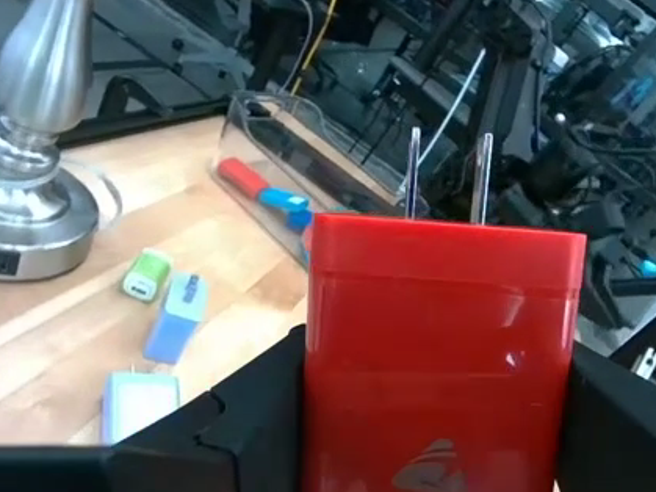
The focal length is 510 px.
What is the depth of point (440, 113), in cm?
112.9
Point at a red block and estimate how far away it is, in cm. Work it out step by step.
Location: (442, 298)
Edges: (306, 370), (565, 392)
Size in pixels = sqrt((565 - 306)^2 + (392 - 370)^2) = 260 px
Physical size: about 4.4 cm
Depth = focal length * physical size / size in pixels = 510 * 4.4 / 260 = 8.6 cm
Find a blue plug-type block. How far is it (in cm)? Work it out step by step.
Location: (182, 312)
Edges: (162, 361), (195, 276)
Size in pixels = sqrt((195 - 162)^2 + (361 - 276)^2) = 91 px
Physical size: about 7.2 cm
Depth = focal length * physical size / size in pixels = 510 * 7.2 / 91 = 40.4 cm
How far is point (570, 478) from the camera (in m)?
0.09
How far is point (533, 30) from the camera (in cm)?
69.1
